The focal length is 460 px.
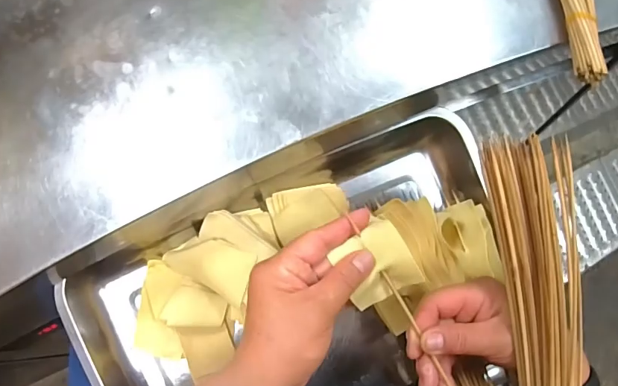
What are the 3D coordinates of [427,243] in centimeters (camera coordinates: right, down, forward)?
(9.6, 3.8, 36.0)

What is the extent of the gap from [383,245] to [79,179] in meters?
0.23

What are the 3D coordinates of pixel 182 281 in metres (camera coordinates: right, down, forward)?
(-0.112, 0.077, 0.389)

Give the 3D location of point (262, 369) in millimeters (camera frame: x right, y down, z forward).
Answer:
(-28, 107, 264)

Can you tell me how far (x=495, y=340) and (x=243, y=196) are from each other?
0.794ft

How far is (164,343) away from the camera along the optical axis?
38.2 centimetres

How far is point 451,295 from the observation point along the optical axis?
11.93 inches

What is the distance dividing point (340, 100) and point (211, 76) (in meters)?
0.10

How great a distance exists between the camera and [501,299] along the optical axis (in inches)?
11.66

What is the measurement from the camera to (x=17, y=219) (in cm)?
31.7

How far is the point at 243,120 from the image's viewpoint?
1.059ft

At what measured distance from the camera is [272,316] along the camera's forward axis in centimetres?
27.3

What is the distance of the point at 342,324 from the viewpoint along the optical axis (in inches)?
16.12

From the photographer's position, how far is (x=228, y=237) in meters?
0.38

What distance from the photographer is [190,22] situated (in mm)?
351
